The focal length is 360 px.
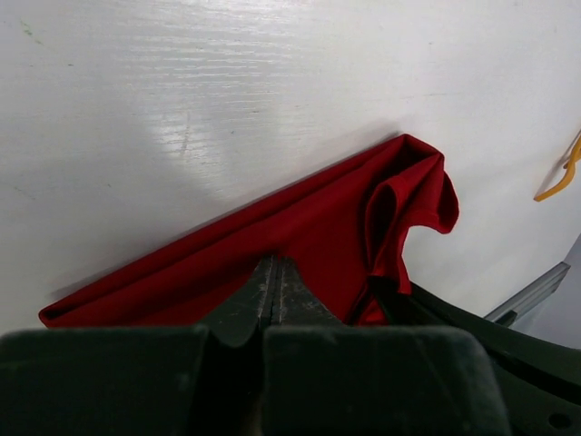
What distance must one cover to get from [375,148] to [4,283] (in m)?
0.159

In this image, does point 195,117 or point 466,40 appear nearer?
point 195,117

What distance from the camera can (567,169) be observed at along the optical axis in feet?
1.168

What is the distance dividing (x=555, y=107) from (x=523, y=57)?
0.318ft

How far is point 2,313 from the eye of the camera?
0.372 ft

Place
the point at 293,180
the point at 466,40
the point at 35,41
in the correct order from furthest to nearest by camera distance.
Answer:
the point at 466,40, the point at 293,180, the point at 35,41

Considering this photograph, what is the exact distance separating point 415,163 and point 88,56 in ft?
0.489

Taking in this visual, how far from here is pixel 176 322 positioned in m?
0.145

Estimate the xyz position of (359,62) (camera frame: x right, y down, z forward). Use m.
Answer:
(0.028, -0.068, 0.149)

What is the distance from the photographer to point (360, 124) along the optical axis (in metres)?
0.167

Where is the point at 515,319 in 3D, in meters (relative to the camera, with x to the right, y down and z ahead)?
(0.386, 0.167, 0.611)

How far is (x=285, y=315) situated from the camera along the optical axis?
8.4 centimetres

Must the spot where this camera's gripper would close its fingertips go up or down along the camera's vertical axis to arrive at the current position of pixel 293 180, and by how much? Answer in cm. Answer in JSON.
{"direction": "up", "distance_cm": 3.5}

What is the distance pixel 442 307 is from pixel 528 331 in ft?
2.474

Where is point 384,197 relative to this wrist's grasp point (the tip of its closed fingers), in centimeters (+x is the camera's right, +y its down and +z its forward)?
(5.1, -2.9, 2.5)

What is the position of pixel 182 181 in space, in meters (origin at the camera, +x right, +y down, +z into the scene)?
(-0.040, -0.015, 0.128)

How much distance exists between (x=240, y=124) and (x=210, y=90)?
17 millimetres

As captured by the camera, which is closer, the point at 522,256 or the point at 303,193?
the point at 303,193

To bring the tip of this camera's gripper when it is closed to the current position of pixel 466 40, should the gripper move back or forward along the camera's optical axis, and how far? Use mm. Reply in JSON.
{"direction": "forward", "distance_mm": 33}

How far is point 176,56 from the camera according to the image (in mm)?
107

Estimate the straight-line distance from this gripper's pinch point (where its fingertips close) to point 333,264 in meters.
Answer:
0.054

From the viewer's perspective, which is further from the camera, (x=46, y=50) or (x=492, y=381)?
(x=46, y=50)

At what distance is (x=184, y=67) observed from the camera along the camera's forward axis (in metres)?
0.110

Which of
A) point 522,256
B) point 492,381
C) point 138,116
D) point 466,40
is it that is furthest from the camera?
point 522,256

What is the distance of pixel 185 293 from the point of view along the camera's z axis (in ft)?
0.462

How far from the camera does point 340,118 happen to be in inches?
6.22

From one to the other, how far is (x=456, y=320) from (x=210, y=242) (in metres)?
0.136
